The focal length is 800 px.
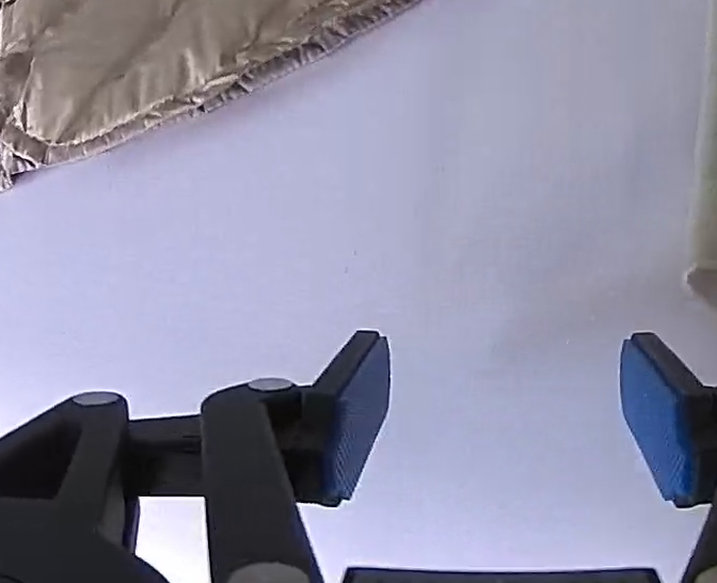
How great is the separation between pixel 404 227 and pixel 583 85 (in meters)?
0.069

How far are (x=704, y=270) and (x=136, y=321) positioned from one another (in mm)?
152

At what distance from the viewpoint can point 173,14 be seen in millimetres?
244

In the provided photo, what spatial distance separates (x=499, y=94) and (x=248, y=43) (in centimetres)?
7.7

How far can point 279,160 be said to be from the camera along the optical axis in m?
0.234

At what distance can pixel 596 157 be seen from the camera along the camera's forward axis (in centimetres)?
21.4

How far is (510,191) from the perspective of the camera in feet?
0.705

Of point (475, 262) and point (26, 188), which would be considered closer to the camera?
point (475, 262)

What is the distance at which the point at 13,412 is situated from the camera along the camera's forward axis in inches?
8.62

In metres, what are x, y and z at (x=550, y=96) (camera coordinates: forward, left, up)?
(0.224, -0.055, 0.057)

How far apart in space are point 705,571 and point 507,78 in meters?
0.190

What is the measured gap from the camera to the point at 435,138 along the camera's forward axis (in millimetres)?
226

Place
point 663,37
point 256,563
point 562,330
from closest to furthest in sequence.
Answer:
point 256,563 → point 562,330 → point 663,37

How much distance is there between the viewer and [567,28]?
23.4 cm

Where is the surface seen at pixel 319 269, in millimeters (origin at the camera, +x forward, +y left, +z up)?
(217, 11, 6)

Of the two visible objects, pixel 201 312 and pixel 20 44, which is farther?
pixel 20 44

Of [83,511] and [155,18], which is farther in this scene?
[155,18]

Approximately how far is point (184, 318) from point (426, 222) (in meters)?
0.072

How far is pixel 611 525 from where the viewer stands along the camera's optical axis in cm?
17.6

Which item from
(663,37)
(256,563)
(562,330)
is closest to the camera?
(256,563)

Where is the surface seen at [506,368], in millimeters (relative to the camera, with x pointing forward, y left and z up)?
(196, -36, -19)

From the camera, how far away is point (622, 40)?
227 millimetres

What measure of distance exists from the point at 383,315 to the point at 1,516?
143 millimetres
